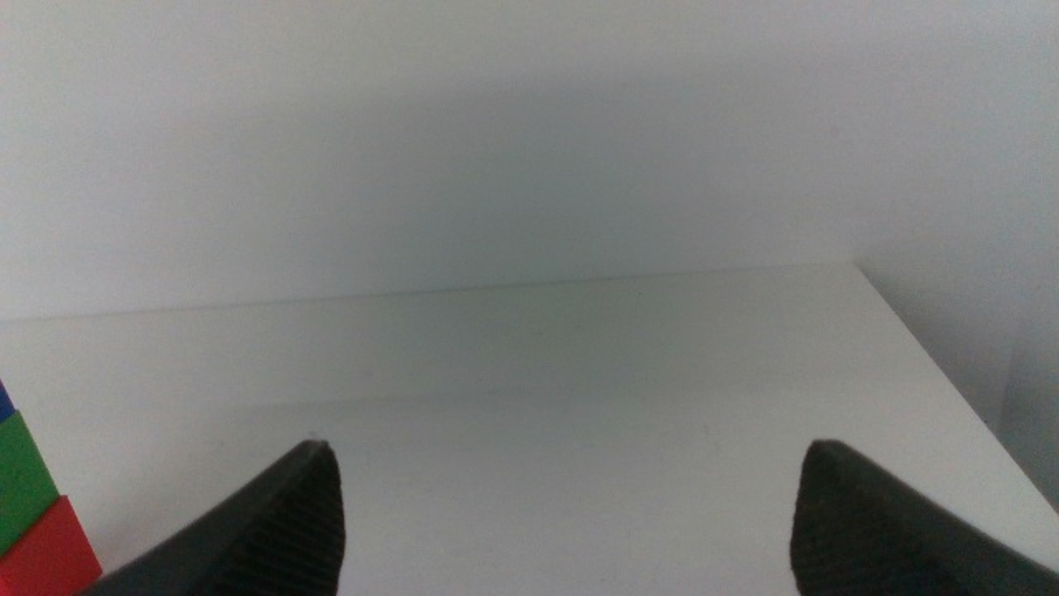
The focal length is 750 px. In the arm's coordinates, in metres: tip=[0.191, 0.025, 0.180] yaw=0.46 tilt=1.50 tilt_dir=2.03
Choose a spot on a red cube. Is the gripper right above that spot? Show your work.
Red cube: at (42, 552)
Going straight down, the gripper lands: below the picture
Gap right in the picture ≈ -0.243 m
Gap up in the picture ≈ 0.170 m
Picture right, in the arm's axes = (cos(yaw), sin(yaw)) = (cos(0.46), sin(0.46)) = (0.896, 0.444)
Picture up, in the arm's axes = (-sin(yaw), cos(yaw)) = (-0.444, 0.896)
Move = gap right * picture right + gap up * picture up = -0.243 * (0.896, 0.444) + 0.170 * (-0.444, 0.896) = (-0.293, 0.044) m
New position = tip + move = (0.191, 0.025) + (-0.293, 0.044) = (-0.102, 0.069) m
Distance to move = sqrt((-0.293)^2 + 0.044^2) = 0.296 m
Lined up (within 0.02 m)? 0.296 >= 0.02, so no
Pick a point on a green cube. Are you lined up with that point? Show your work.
Green cube: at (25, 469)
Going straight down, the gripper lands: below the picture
Gap right in the picture ≈ -0.244 m
Gap up in the picture ≈ 0.182 m
Picture right, in the arm's axes = (cos(yaw), sin(yaw)) = (cos(0.46), sin(0.46)) = (0.896, 0.444)
Picture up, in the arm's axes = (-sin(yaw), cos(yaw)) = (-0.444, 0.896)
Move = gap right * picture right + gap up * picture up = -0.244 * (0.896, 0.444) + 0.182 * (-0.444, 0.896) = (-0.299, 0.055) m
New position = tip + move = (0.191, 0.025) + (-0.299, 0.055) = (-0.108, 0.080) m
Distance to move = sqrt((-0.299)^2 + 0.055^2) = 0.304 m
Lined up (within 0.02 m)? 0.304 >= 0.02, so no
